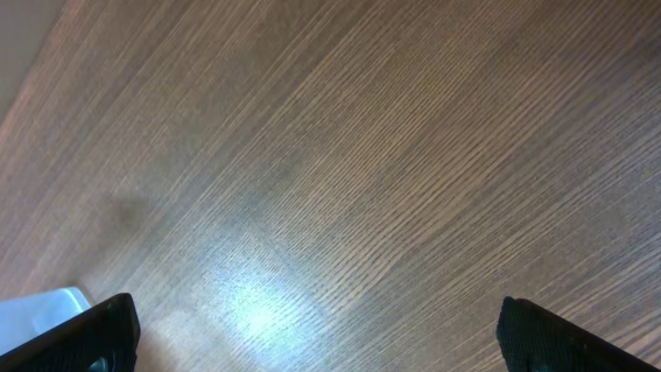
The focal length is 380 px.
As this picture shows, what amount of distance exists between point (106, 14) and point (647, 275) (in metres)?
0.449

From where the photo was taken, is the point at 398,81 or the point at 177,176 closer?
the point at 398,81

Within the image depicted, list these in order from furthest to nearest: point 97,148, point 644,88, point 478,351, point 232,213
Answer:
1. point 97,148
2. point 232,213
3. point 478,351
4. point 644,88

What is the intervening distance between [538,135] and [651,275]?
98mm

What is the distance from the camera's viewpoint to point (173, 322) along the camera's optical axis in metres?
0.330

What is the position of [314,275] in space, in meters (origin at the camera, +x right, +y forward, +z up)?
(-0.012, 0.281, -0.066)

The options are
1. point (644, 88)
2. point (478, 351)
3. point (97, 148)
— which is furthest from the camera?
point (97, 148)

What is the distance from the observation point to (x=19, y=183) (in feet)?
1.280

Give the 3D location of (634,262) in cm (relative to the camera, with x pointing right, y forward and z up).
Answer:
(17.2, 21.4, -4.3)

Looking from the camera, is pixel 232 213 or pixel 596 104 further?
pixel 232 213

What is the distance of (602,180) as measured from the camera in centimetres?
21.6

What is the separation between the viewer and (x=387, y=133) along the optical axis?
0.256 m

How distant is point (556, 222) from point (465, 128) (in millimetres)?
77

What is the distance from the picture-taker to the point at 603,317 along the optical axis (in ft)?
0.726

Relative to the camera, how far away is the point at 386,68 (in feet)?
0.831

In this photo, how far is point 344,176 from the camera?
26.8 cm

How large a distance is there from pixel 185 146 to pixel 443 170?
0.207 meters

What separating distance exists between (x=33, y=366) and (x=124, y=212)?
313 mm

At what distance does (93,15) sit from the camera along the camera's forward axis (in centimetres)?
34.0

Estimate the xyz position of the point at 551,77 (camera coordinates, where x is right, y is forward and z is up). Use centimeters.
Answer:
(13.1, 22.1, 6.4)

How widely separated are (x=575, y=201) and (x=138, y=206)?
1.100ft

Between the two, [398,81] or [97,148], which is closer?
[398,81]

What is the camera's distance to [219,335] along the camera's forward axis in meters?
0.314
